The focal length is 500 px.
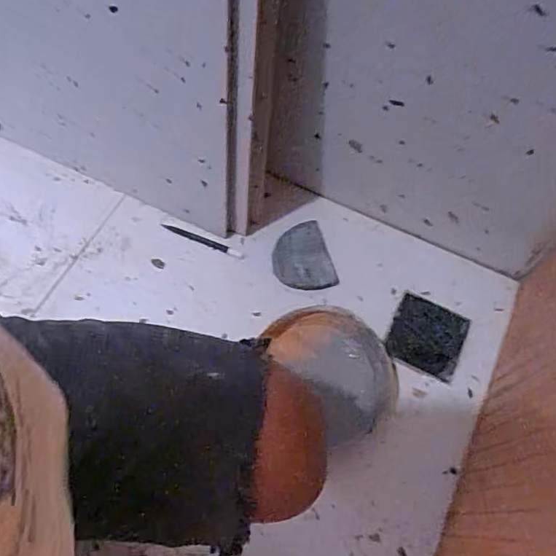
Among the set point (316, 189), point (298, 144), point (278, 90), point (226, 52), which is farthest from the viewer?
point (316, 189)

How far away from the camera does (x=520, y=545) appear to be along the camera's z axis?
1.964 ft

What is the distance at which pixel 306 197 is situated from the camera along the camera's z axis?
2.856 feet

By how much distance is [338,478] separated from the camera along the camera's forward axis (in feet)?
2.12

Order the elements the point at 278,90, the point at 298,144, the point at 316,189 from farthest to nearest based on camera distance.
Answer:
the point at 316,189 > the point at 298,144 > the point at 278,90

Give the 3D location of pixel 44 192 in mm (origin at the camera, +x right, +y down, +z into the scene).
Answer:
(-436, -159, 930)

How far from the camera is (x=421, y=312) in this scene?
29.92 inches

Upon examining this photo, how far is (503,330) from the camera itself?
74.8 centimetres

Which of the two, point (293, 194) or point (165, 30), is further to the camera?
point (293, 194)

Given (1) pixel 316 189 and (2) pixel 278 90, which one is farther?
(1) pixel 316 189

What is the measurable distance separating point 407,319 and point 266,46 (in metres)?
0.43

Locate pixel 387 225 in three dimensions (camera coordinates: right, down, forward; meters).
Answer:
(0.182, -0.087, 0.829)

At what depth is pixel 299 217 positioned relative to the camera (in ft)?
2.72

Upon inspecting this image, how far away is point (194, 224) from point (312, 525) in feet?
1.58

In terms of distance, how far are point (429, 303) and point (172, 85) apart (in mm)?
485

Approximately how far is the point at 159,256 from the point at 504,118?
52.8cm

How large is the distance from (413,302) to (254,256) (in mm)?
257

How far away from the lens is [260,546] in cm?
61.2

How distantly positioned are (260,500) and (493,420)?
44.9cm

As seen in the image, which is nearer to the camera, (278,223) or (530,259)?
(530,259)

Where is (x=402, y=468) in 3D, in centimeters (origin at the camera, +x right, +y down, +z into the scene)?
(16.3, 24.9, 65.4)

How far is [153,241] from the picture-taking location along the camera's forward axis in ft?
2.67

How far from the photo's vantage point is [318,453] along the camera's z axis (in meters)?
0.36
